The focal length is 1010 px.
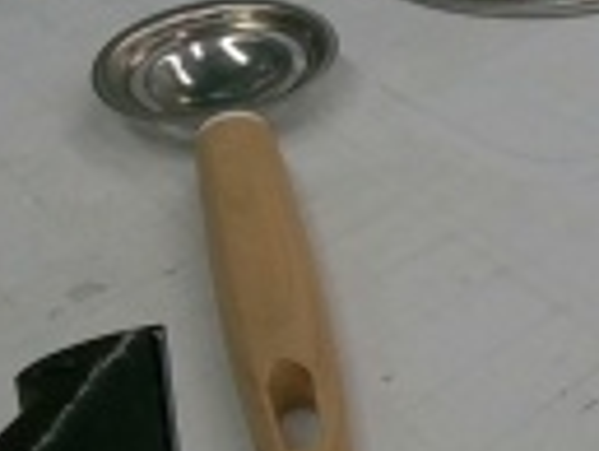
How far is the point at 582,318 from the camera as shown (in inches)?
8.80

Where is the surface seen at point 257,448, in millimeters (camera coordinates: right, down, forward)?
(-8, 44, 200)

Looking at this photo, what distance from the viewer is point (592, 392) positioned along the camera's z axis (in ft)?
0.673

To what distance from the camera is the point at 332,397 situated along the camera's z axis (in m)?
0.202

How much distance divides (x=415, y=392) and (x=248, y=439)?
36 millimetres

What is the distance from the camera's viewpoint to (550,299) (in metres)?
0.230

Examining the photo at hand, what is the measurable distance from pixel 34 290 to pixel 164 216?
39 mm

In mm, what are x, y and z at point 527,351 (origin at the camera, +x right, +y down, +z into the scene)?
(51, 28, 219)

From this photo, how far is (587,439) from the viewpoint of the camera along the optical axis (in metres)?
0.196

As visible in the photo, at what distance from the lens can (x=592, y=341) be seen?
217 millimetres

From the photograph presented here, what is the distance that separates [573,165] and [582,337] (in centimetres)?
6.7

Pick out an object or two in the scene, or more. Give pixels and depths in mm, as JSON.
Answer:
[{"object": "spoon", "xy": [266, 304], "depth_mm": 220}]

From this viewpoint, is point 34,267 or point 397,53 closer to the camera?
point 34,267

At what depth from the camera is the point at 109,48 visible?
1.111ft

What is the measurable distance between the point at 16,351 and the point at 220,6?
5.85 inches

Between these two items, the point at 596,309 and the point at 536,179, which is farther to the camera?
the point at 536,179

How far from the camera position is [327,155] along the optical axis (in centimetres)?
29.3
